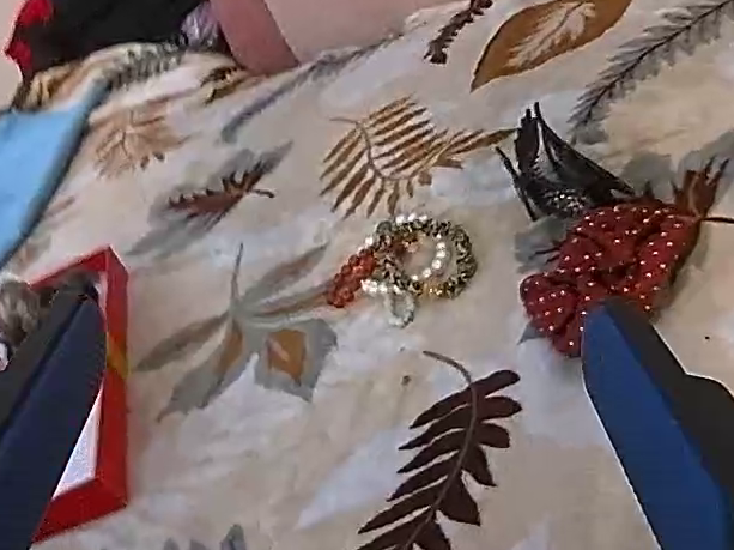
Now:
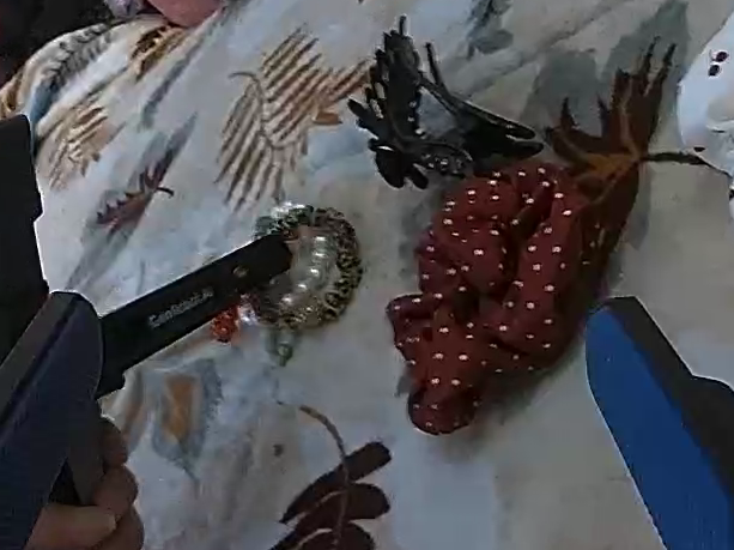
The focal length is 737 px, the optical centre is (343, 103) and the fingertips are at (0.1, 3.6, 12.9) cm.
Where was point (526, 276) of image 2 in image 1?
[646, 258]
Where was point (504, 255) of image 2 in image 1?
[631, 246]
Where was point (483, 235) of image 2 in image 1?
[618, 233]
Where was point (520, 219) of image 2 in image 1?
[638, 230]
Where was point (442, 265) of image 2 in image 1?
[580, 252]
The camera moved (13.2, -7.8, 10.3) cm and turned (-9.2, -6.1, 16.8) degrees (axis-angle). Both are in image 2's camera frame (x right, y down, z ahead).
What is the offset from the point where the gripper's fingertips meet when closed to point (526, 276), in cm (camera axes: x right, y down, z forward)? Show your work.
Same point in image 1: (646, 258)
Lens distortion: large, but it mostly cancels out here
With the camera's turn undone = (646, 258) rotated by (9.2, 6.1, -16.8) degrees = (754, 35)
Disparity in y = 35 - 276 = -241 px
Pixels from centre = 35 - 103 = -68 px
Depth = (focal length × move down - pixels from centre × move ahead) / disparity = (737 × (-7.8) - (-68) × 10.3) / (-241) = (-5748.6 - (-700.4)) / (-241) = -5048.2 / (-241) = 20.9 cm
Right of the camera ≈ 5.4 cm
Down from the camera ≈ 5.1 cm
Offset = (right, down, depth) - fingertips = (5.4, 5.1, 20.9) - (0.1, 3.6, 12.9) = (5.3, 1.5, 8.0) cm
Is that point where the fingertips would close? no
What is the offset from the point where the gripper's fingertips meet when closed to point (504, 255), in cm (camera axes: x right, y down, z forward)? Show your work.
Same point in image 1: (631, 246)
Lens distortion: too large to triangulate
Depth by eye ≈ 21.9 cm
Right of the camera ≈ 5.0 cm
Down from the camera ≈ 4.7 cm
Offset = (right, down, depth) - fingertips = (5.0, 4.7, 21.9) - (0.1, 3.6, 12.9) = (4.9, 1.1, 9.0) cm
Is that point where the fingertips would close? no
